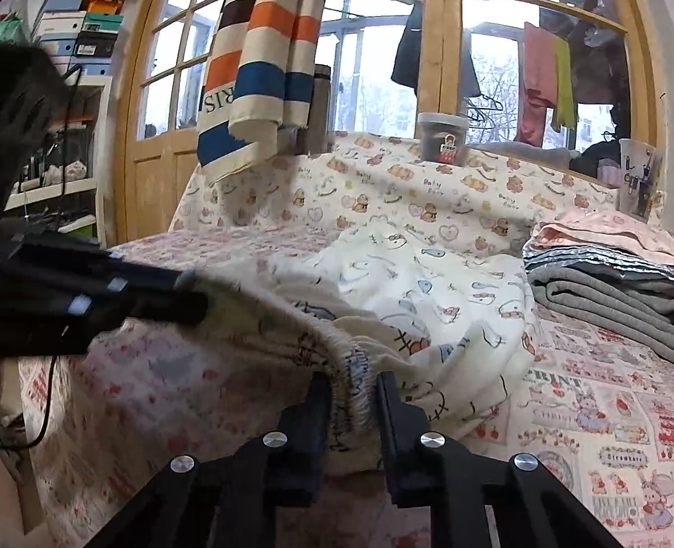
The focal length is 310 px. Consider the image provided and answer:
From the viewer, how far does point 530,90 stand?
2.590 feet

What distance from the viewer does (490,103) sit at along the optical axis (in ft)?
3.577

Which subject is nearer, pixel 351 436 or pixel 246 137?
pixel 351 436

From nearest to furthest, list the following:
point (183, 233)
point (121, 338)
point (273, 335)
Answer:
point (273, 335), point (121, 338), point (183, 233)

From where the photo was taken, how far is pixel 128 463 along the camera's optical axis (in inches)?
3.85

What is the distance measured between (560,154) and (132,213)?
5.308 feet

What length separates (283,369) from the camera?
18.1 cm

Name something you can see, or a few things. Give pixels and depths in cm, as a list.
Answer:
- striped towel [263,63]: 41.8 cm
- dark tub [442,138]: 51.9 cm
- bear-print cloth [453,188]: 48.1 cm

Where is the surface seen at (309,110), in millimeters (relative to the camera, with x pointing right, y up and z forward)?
(-62, 353, 597)

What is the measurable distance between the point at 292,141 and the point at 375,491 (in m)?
0.671

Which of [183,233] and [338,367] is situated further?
[183,233]

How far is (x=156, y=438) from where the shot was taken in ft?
0.380

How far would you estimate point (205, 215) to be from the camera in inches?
29.37

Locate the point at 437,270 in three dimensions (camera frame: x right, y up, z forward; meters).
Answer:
(0.117, 0.006, 0.348)

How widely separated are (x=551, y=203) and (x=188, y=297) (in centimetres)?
54.3

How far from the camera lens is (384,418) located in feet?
0.289

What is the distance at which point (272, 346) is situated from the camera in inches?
5.35

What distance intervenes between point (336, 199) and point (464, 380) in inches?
19.65
